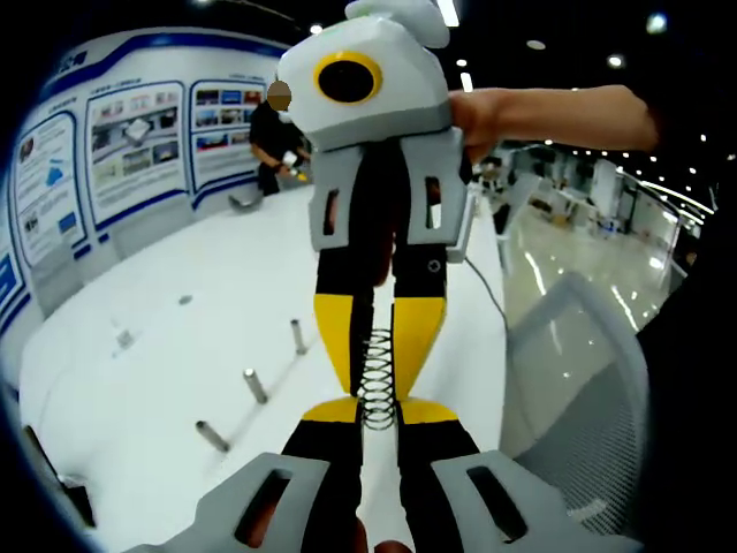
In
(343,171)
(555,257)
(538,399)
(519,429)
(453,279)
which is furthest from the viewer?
(555,257)

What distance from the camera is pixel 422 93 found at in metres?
0.078

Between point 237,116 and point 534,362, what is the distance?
2.755 meters

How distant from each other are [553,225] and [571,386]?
5.395 metres

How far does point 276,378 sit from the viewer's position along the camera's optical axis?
283 mm

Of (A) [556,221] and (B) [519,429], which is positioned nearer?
(B) [519,429]

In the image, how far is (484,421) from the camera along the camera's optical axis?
23.6cm

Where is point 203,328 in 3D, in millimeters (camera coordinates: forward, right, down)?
(343, -292, 80)

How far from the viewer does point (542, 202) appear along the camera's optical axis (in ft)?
14.628

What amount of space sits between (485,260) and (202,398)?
0.680 meters

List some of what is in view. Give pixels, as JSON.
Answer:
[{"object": "spring", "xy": [375, 363]}, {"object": "table", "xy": [139, 380]}]

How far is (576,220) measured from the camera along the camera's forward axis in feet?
12.931

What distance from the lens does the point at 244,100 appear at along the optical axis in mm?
1698

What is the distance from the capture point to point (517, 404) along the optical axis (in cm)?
26.8

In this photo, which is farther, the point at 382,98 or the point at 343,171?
the point at 343,171

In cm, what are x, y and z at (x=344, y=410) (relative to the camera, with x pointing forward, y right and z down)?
(8.9, -1.1, 5.2)

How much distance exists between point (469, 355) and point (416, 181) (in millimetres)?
300

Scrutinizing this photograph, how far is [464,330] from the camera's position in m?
0.378
